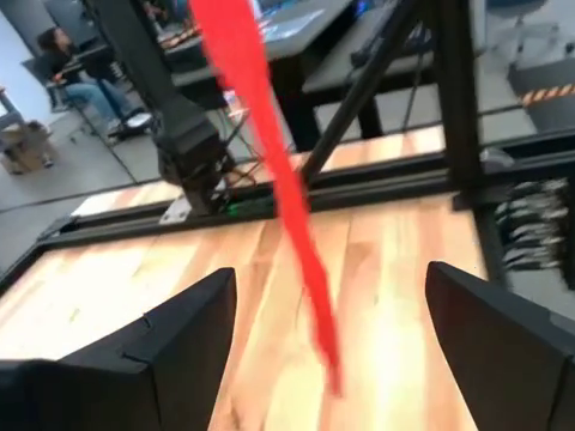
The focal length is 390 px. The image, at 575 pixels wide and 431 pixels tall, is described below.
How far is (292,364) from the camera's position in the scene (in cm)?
35.1

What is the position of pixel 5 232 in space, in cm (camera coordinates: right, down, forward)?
(-248.0, 15.4, 342.5)

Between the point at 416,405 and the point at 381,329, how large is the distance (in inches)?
2.96

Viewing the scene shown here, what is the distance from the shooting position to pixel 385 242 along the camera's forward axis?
441 mm

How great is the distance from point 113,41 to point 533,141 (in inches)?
20.47

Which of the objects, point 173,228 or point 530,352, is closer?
point 530,352

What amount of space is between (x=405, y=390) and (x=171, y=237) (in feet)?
1.395

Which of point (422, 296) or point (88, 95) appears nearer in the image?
point (422, 296)

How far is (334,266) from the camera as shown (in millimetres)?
437

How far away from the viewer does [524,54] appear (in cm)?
257.8

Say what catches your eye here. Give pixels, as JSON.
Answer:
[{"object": "strip", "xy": [282, 180]}]

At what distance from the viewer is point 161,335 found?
68mm

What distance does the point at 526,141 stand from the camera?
0.466m

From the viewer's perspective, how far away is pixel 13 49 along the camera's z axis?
4522mm

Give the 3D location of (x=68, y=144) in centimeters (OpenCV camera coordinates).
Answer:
(-283.1, -92.1, 505.7)

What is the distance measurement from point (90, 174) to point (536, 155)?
13.286 ft

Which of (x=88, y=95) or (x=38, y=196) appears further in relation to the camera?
(x=88, y=95)

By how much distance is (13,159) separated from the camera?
4.447 metres
